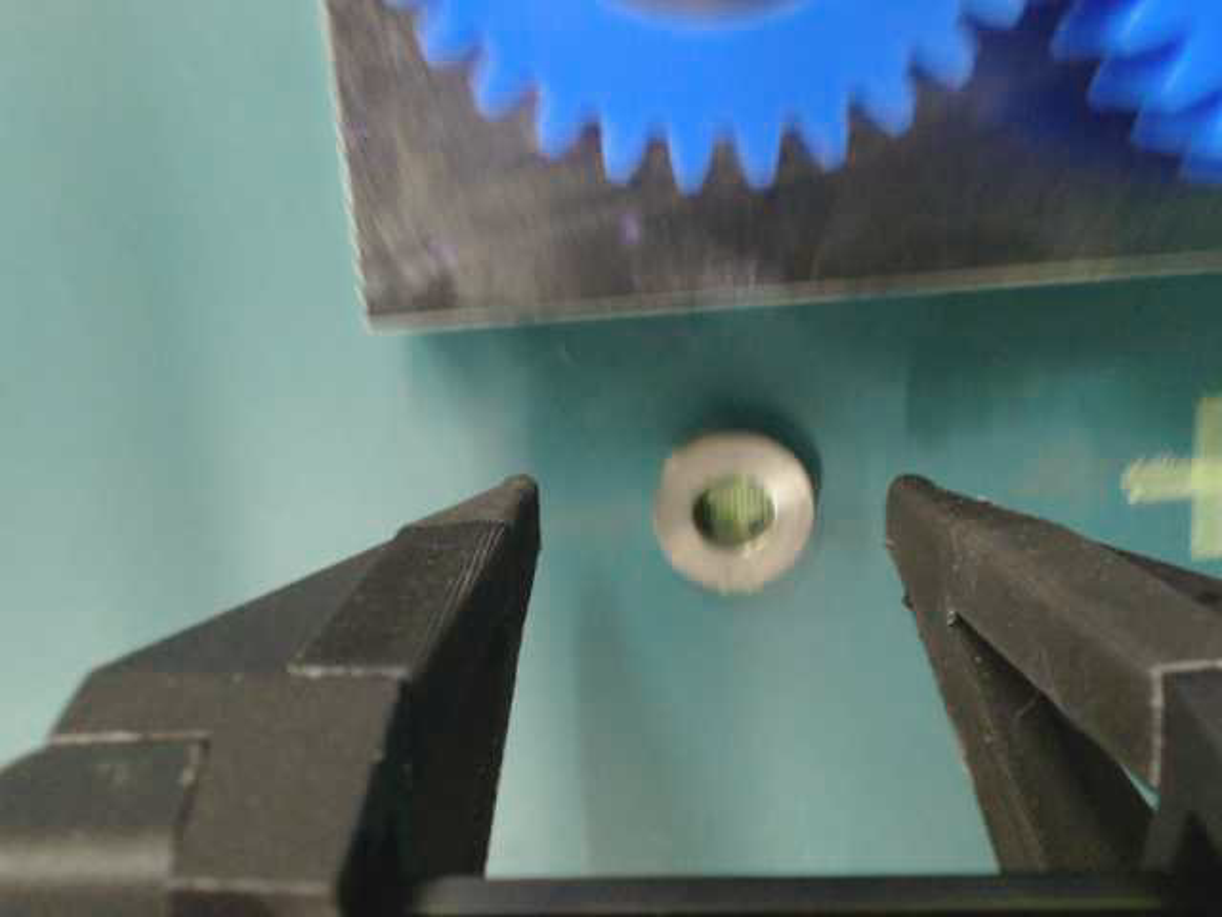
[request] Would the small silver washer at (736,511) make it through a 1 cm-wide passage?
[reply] no
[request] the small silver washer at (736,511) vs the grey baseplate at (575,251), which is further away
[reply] the small silver washer
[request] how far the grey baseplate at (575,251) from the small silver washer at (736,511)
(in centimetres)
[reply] 5.1 cm
